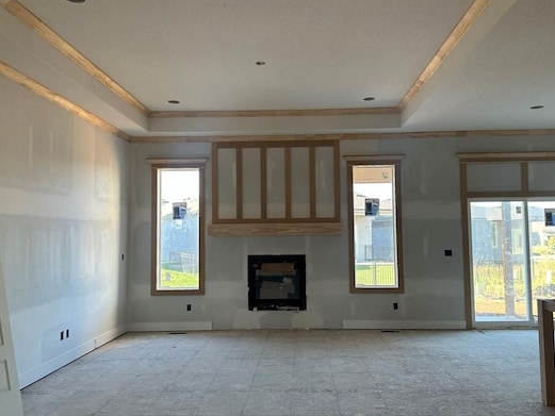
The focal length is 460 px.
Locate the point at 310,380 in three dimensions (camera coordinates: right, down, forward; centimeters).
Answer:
(33, 171, 450)

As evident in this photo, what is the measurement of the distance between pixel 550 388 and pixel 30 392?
4628 mm

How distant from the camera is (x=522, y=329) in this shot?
6.80 m

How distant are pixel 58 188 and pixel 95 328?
2003 mm

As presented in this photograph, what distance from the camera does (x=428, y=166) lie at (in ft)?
23.5

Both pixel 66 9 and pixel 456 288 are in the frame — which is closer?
pixel 66 9

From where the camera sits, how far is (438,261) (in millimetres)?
7035

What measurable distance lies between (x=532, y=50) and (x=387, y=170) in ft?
11.3

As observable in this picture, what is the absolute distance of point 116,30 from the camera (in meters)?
4.04

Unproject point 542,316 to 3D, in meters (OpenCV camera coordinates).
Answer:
(2.33, 0.96, 3.94)

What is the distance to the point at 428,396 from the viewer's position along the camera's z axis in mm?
3993

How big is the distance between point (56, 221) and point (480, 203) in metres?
6.02

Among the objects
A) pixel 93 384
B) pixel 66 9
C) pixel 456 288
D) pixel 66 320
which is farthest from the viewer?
pixel 456 288

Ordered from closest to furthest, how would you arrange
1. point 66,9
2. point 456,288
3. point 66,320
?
point 66,9 < point 66,320 < point 456,288

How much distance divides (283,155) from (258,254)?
5.32 feet

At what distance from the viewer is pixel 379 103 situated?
6.42 metres

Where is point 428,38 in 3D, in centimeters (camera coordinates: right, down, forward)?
(141, -157, 421)

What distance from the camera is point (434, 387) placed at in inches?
167

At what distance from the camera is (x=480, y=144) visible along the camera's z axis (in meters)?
7.13

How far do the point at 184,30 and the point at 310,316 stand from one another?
15.3 feet

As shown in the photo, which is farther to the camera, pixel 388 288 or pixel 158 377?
pixel 388 288

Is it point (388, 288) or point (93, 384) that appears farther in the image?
point (388, 288)

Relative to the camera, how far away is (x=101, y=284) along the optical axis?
630cm
